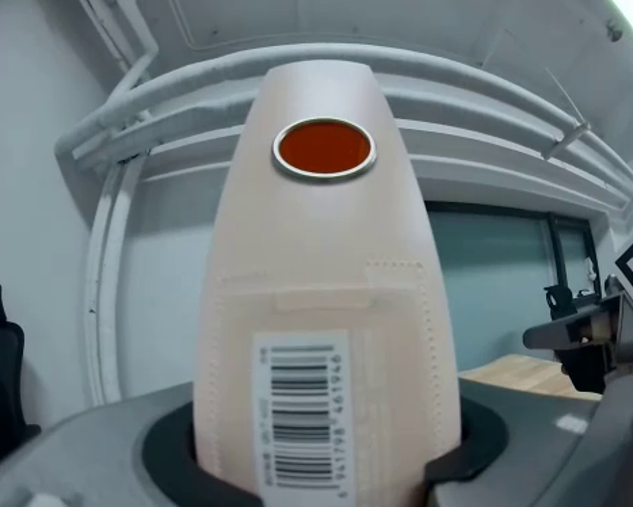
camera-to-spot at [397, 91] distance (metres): 0.792
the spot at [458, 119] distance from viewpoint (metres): 0.840
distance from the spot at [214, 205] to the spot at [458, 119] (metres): 1.388
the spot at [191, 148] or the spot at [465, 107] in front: spot at [465, 107]
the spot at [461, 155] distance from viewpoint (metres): 1.096
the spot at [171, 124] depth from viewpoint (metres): 0.846
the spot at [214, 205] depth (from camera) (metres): 1.087
